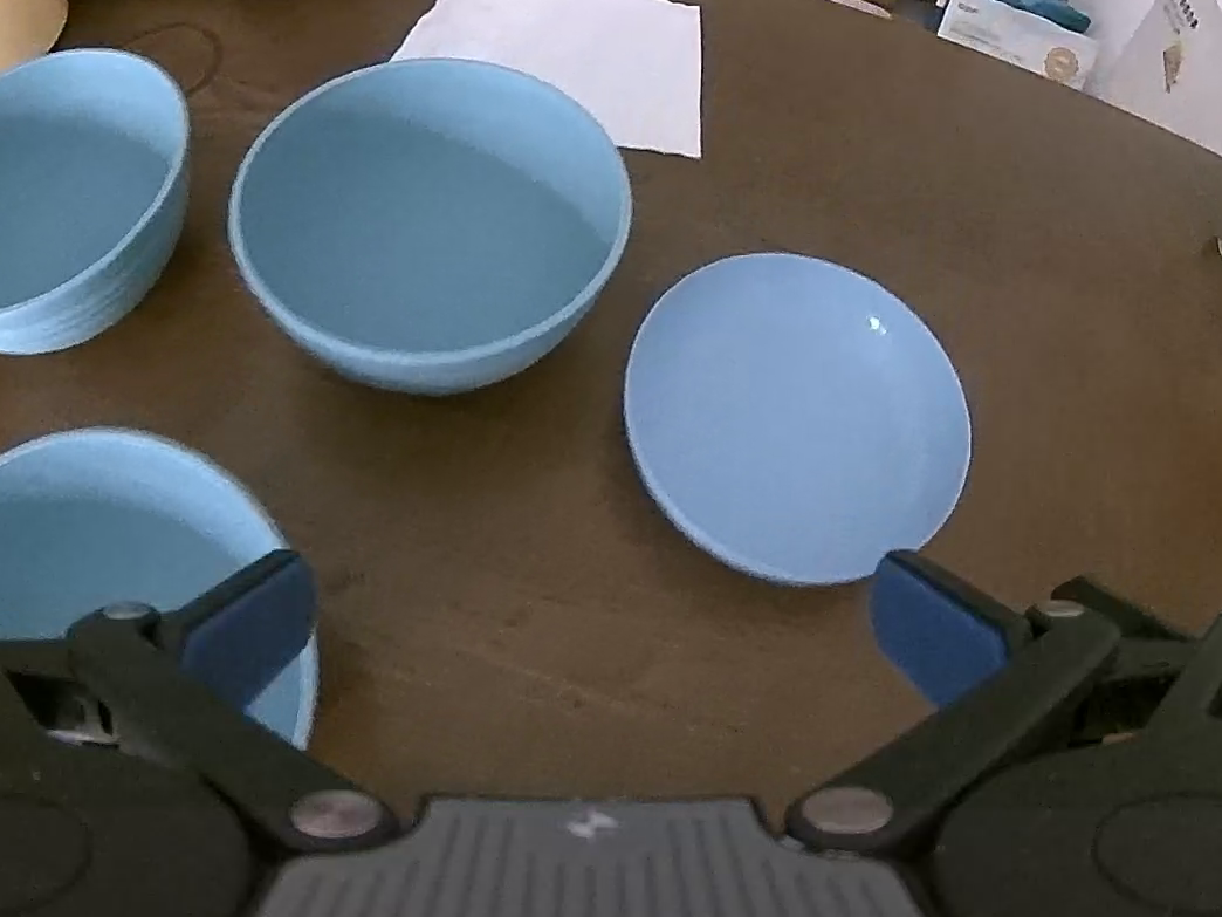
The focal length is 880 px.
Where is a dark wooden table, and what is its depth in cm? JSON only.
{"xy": [1010, 219], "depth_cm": 44.9}
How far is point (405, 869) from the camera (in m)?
0.051
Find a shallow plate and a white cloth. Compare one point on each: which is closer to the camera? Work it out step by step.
Shallow plate: at (796, 418), depth ≈ 35.8 cm
White cloth: at (577, 49), depth ≈ 47.2 cm
Comparison: 35.8 < 47.2
Closer: shallow plate
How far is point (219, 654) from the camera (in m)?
0.099
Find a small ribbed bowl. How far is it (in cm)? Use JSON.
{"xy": [35, 202], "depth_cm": 35.2}
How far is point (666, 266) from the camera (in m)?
0.399
